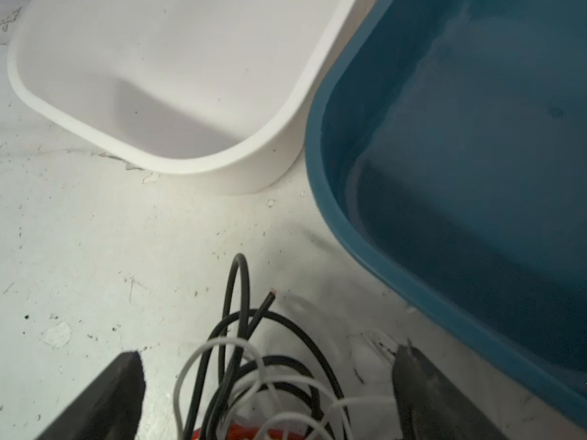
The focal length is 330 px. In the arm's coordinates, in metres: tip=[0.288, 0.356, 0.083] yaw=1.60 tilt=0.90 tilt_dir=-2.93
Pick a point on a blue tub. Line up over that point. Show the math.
Blue tub: at (522, 137)
Spot straight below the gripper: (290, 353)
Error right in the image ≈ 0.118 m
Error up in the image ≈ 0.089 m
Image right, in the arm's axes = (cos(yaw), sin(yaw)) = (cos(1.60), sin(1.60)) = (-0.029, 1.000)
Image up, in the arm's axes = (-sin(yaw), cos(yaw)) = (-1.000, -0.029)
Move = error right * image right + error up * image up = 0.118 * (-0.029, 1.000) + 0.089 * (-1.000, -0.029) = (-0.092, 0.115) m
New position = tip + move = (0.288, 0.356) + (-0.092, 0.115) = (0.196, 0.471) m
Distance to move = sqrt((-0.092)^2 + 0.115^2) = 0.147 m
Lined up already (within 0.02 m)? 0.147 >= 0.02, so no
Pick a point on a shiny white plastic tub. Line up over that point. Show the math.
Shiny white plastic tub: at (190, 21)
Spot straight below the gripper: (290, 353)
Error right in the image ≈ -0.063 m
Error up in the image ≈ 0.199 m
Image right, in the arm's axes = (cos(yaw), sin(yaw)) = (cos(1.60), sin(1.60)) = (-0.029, 1.000)
Image up, in the arm's axes = (-sin(yaw), cos(yaw)) = (-1.000, -0.029)
Move = error right * image right + error up * image up = -0.063 * (-0.029, 1.000) + 0.199 * (-1.000, -0.029) = (-0.197, -0.069) m
New position = tip + move = (0.288, 0.356) + (-0.197, -0.069) = (0.091, 0.287) m
Distance to move = sqrt((-0.197)^2 + (-0.069)^2) = 0.209 m
Lined up already (within 0.02 m)? 0.209 >= 0.02, so no
